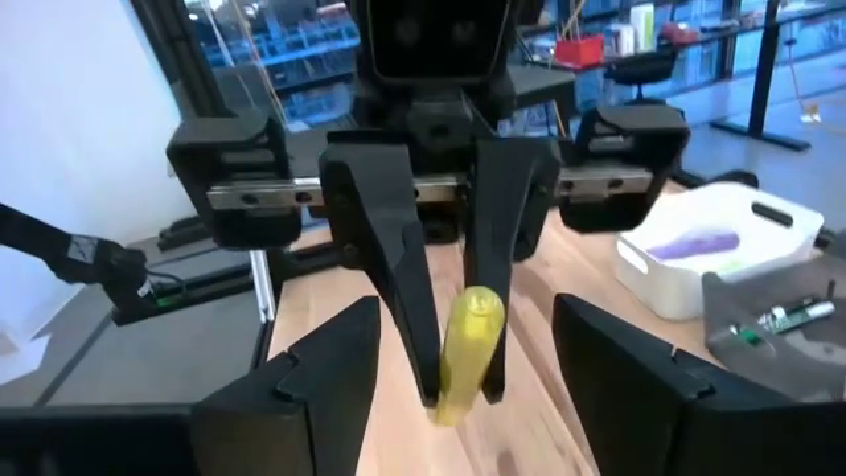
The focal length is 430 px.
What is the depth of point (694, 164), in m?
2.940
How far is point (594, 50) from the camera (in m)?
2.296
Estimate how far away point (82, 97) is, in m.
3.011
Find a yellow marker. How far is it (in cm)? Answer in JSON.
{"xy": [477, 317], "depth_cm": 8.6}
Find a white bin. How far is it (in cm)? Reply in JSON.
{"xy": [711, 209], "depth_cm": 58.3}
